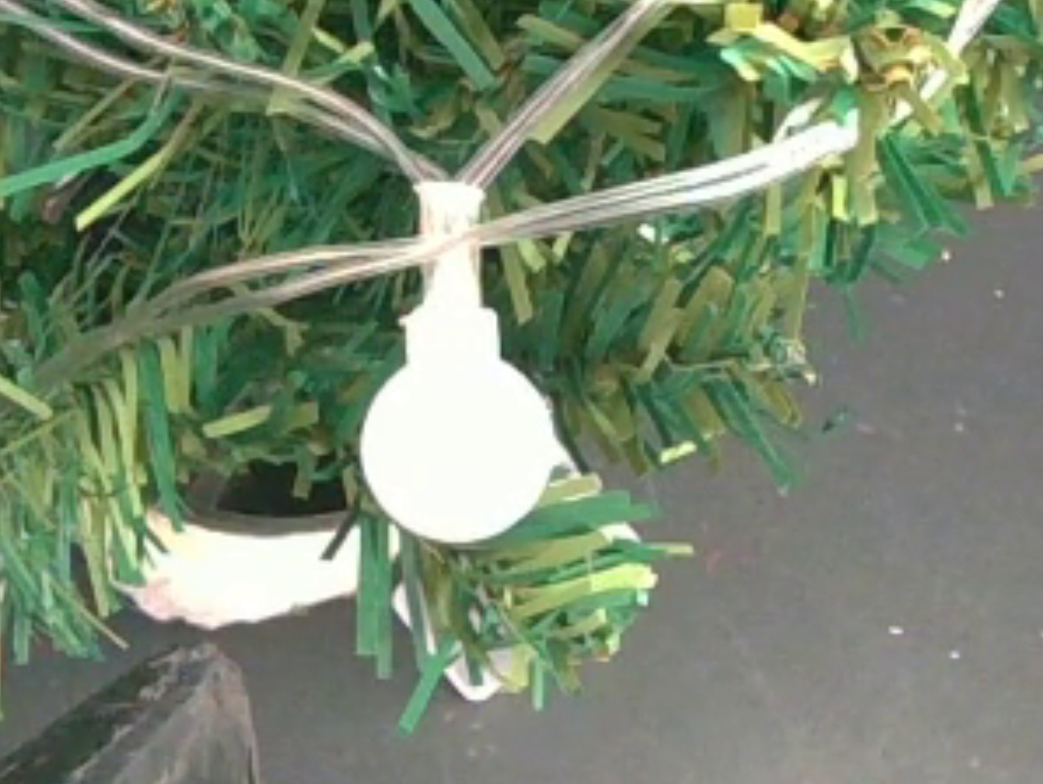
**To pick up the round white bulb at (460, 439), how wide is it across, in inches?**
0.6 inches

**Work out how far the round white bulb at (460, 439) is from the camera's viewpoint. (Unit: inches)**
4.3 inches

